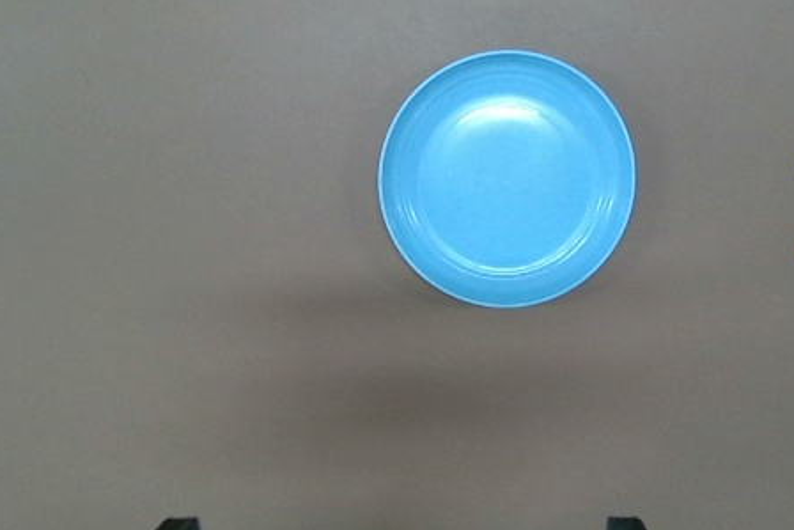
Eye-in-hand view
Camera-to-blue plate located at <507, 176> range?
(A) 322 millimetres
(B) 541 millimetres
(B)
Is the breadth of the blue plate located at <507, 176> smaller than 99 millimetres?
(A) Yes
(B) No
(B)
